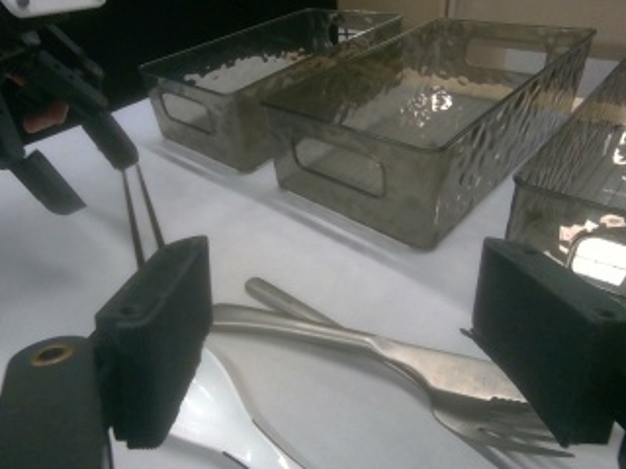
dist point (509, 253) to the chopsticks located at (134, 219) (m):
0.323
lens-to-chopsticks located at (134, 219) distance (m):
0.350
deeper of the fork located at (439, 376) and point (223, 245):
point (223, 245)
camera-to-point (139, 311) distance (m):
0.069
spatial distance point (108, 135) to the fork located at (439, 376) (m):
0.265
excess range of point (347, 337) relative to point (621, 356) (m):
0.168
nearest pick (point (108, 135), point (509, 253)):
point (509, 253)
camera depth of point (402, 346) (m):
0.225
